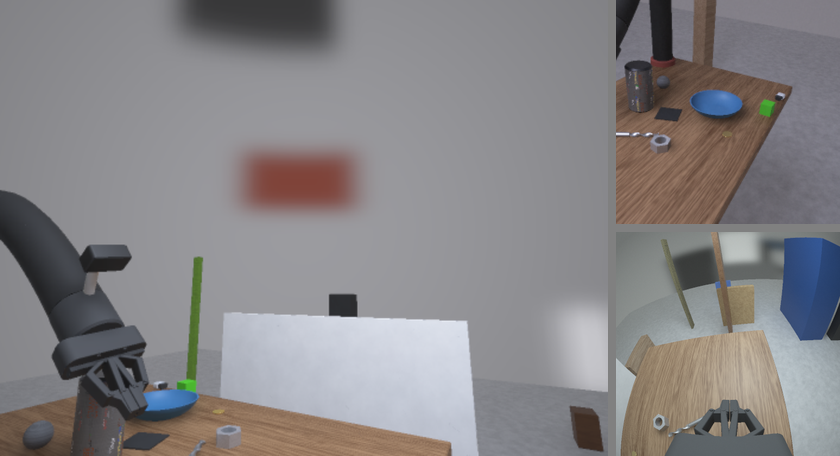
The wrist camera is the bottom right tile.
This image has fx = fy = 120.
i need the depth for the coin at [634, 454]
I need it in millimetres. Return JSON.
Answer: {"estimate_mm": 147}
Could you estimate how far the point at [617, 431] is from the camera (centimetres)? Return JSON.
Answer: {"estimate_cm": 34}
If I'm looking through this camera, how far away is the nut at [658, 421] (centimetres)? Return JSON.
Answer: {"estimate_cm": 22}
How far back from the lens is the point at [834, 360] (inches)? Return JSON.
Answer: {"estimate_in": 43}
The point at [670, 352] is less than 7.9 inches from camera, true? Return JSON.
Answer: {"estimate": false}
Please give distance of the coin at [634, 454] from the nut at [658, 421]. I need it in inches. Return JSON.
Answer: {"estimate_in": 6}
